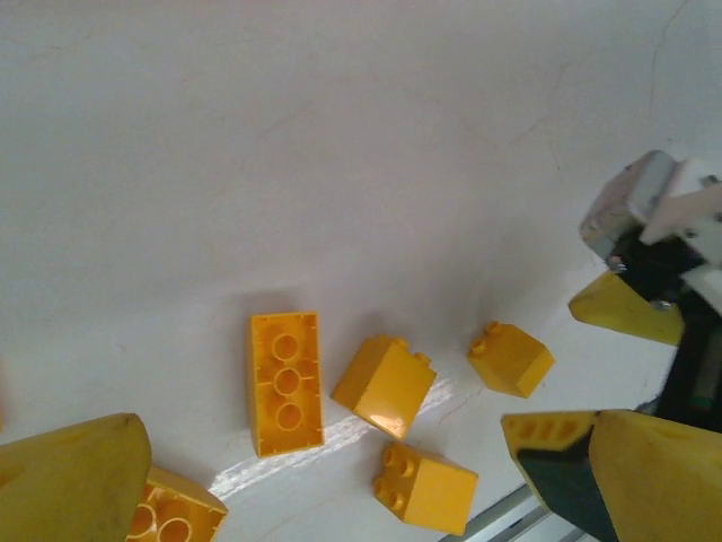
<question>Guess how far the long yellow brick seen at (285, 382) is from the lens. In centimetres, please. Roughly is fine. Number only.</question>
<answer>20</answer>
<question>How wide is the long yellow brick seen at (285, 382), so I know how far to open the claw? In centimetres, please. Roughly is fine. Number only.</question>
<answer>3</answer>
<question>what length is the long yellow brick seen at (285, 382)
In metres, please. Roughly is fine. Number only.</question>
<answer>0.06</answer>
